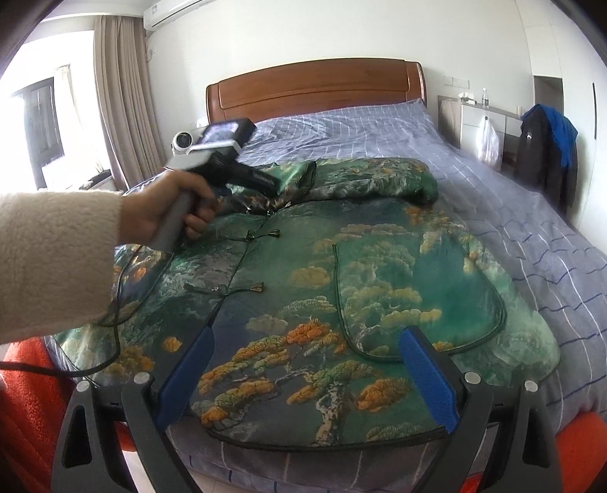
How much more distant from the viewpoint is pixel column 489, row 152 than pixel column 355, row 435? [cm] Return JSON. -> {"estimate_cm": 112.1}
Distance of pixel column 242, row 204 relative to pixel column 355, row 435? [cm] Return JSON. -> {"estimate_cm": 33.0}
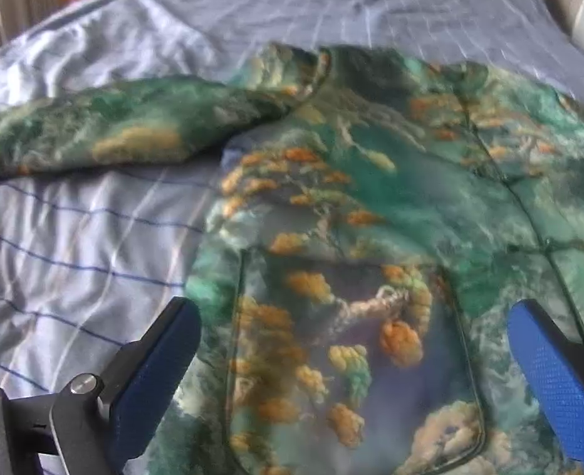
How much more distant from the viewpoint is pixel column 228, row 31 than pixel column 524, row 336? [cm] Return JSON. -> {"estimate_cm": 52.0}
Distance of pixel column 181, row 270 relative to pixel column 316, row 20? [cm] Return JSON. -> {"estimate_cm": 64.5}
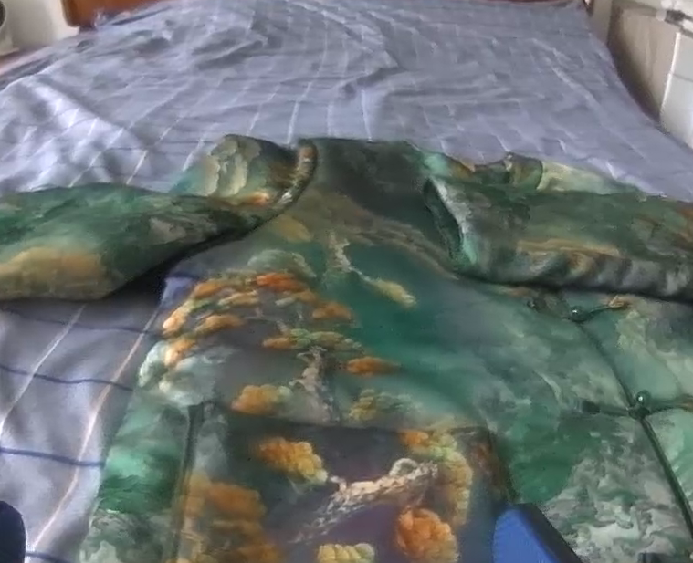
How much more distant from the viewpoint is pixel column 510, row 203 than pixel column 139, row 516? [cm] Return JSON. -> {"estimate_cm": 27.8}
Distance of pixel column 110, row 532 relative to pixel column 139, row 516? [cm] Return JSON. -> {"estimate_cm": 1.3}
